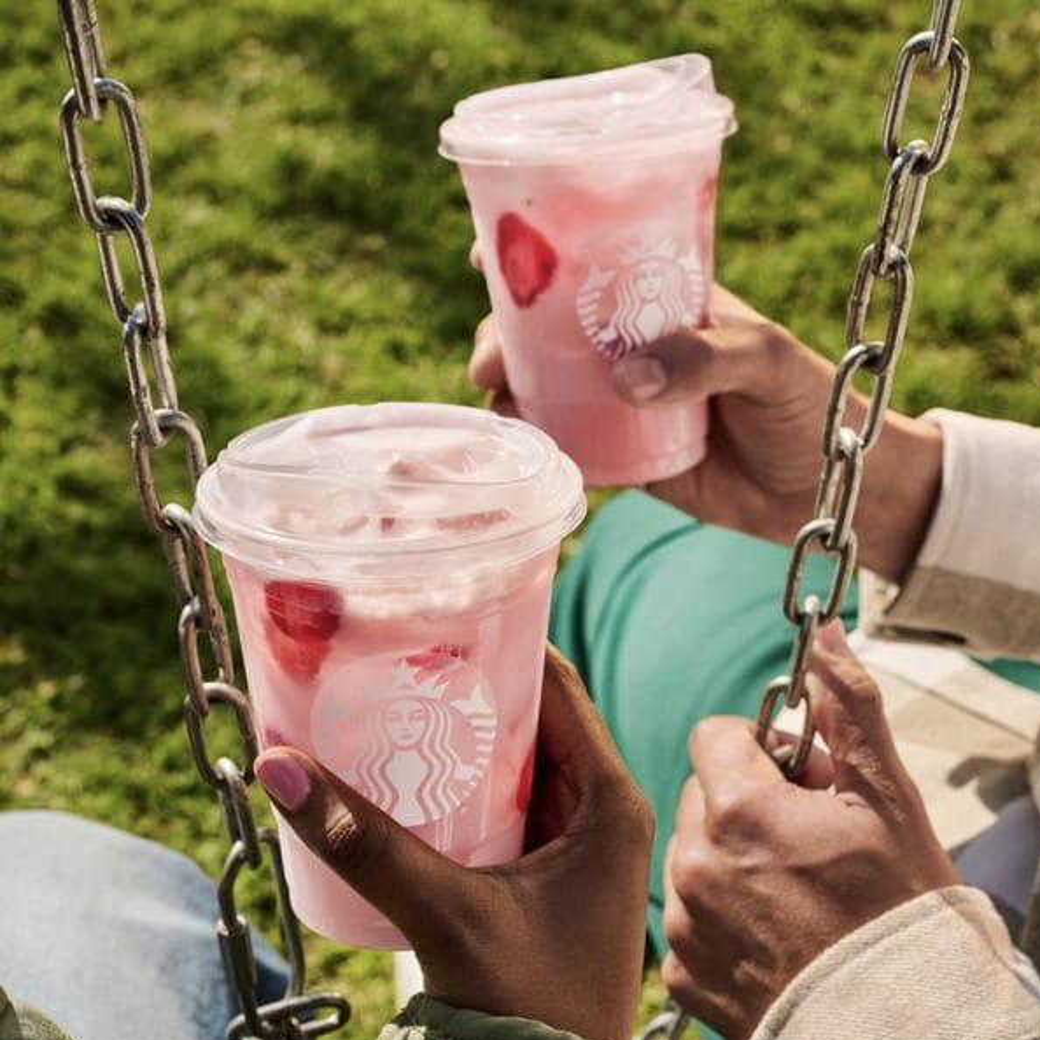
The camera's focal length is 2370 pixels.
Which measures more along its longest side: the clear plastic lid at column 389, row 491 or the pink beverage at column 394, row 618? The pink beverage.
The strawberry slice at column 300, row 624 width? 1.9 cm.
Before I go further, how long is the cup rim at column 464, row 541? 9.8 cm.
